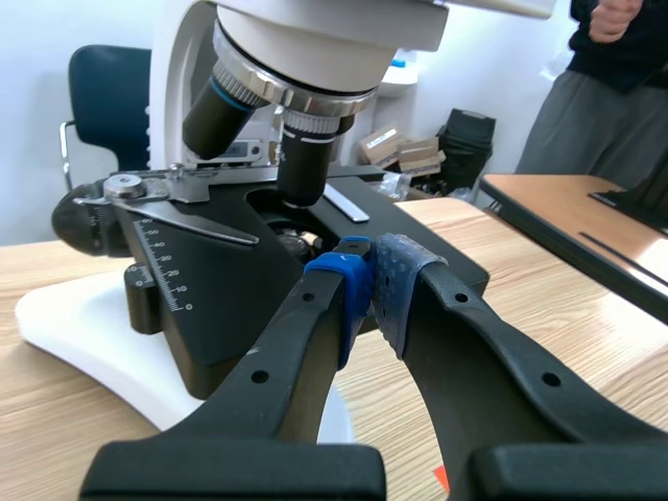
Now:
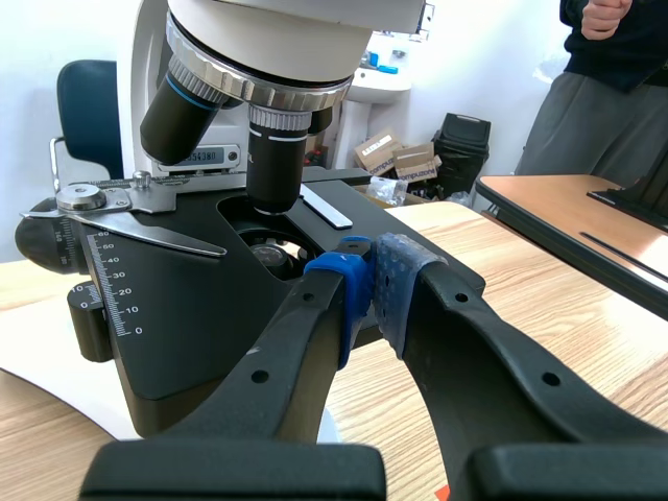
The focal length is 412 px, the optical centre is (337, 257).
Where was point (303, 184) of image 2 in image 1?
[326, 180]
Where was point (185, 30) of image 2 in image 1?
[234, 43]
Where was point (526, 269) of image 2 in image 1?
[525, 266]
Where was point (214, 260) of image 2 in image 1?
[247, 247]
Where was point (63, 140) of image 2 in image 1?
[73, 124]
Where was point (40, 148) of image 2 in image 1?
[48, 132]
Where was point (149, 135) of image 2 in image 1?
[192, 132]
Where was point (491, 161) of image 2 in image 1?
[494, 158]
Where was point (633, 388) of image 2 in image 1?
[621, 383]
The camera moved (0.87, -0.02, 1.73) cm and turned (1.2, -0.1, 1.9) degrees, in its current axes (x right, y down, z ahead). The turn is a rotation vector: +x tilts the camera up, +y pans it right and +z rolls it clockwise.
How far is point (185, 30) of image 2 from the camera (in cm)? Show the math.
In image 1: (234, 43)
Lens distortion: small
Without the rotation = (234, 43) rotated by (-1.2, 0.1, -1.9) degrees = (229, 57)
Disparity in x = 229 - 185 = 44 px
Pixels from centre = 229 - 337 = -108 px
Depth = (focal length * move right - pixels from centre * move ahead) / disparity = (412 * 0.87 - (-108) * 1.73) / 44 = (358.44 - (-186.84)) / 44 = 545.28 / 44 = 12.4 cm
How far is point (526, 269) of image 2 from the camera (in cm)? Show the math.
In image 1: (525, 266)
Lens distortion: small
Without the rotation = (525, 266) rotated by (-1.2, 0.1, -1.9) degrees = (526, 268)
Disparity in y = 268 - 269 = -1 px, too small to triangulate
Depth ≈ 56.2 cm
